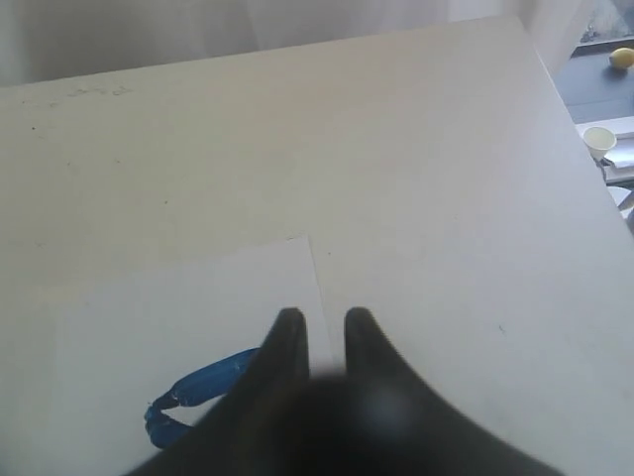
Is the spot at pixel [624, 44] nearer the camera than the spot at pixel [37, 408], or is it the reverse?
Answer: It looks like the spot at pixel [37, 408] is nearer.
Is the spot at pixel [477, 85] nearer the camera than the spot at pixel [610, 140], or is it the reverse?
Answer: It looks like the spot at pixel [477, 85] is nearer.
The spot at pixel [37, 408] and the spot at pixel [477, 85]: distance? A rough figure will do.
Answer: It comes to 19 in.
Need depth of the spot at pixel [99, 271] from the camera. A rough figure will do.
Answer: About 16 in from the camera.
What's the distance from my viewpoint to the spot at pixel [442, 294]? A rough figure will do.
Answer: Roughly 15 in.
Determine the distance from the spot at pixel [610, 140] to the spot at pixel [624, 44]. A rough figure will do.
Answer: approx 24 in
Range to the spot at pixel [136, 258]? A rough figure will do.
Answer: Estimated at 17 in.
